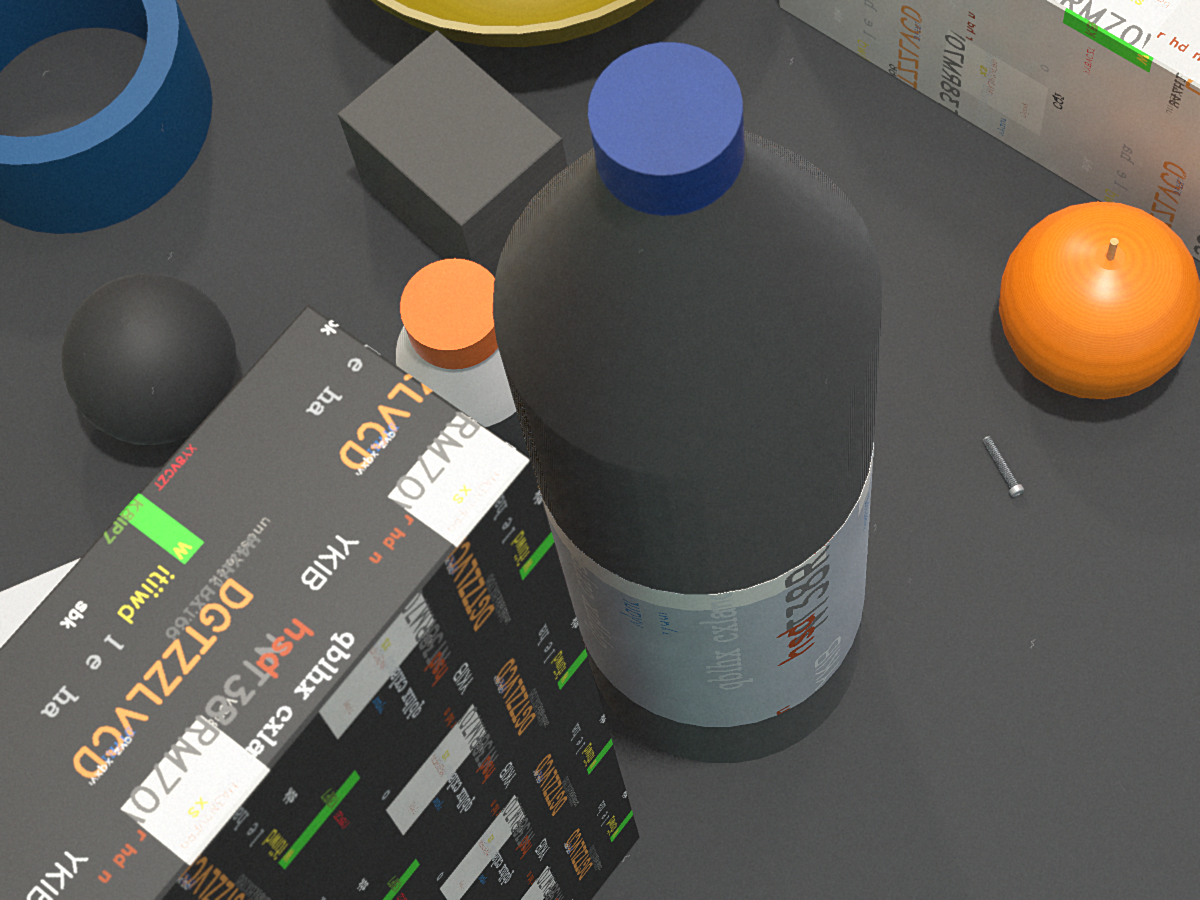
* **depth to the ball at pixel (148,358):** 720 mm.
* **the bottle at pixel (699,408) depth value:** 482 mm.
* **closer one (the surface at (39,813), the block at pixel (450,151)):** The surface at (39,813).
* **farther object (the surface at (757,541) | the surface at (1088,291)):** The surface at (1088,291).
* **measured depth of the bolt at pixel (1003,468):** 733 mm.
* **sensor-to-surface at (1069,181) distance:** 775 mm.
